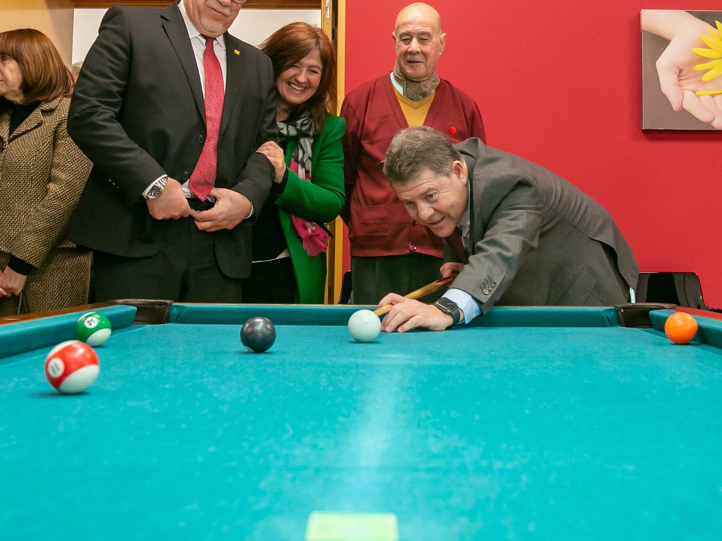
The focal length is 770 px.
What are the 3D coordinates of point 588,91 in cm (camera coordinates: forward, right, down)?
(369, 111, -88)

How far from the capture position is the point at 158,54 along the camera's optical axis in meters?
2.29

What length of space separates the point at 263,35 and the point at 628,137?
2155 millimetres

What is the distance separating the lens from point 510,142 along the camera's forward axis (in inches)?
147

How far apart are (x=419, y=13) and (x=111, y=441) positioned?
223 cm

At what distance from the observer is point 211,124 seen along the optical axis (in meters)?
2.34

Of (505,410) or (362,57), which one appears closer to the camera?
(505,410)

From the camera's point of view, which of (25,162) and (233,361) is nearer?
(233,361)

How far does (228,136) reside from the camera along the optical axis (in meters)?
2.35

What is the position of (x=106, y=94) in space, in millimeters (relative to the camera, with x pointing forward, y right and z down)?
(2246, -725, -504)

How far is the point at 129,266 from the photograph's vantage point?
2.27 metres

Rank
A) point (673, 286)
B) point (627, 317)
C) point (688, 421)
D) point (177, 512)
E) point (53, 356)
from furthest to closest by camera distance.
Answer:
point (673, 286) → point (627, 317) → point (53, 356) → point (688, 421) → point (177, 512)

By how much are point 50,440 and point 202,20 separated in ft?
5.87

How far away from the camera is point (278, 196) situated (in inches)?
99.0

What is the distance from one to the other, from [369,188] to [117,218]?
3.04ft

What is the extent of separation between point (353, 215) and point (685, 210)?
72.4 inches

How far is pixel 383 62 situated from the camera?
374 cm

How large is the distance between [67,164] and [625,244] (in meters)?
1.87

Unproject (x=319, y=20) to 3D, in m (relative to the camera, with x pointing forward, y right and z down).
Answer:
(4.29, -0.23, -1.40)

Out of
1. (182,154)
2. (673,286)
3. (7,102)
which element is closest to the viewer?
(182,154)

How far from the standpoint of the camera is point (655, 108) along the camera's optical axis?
3.64 m

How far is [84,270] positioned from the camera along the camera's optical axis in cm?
272
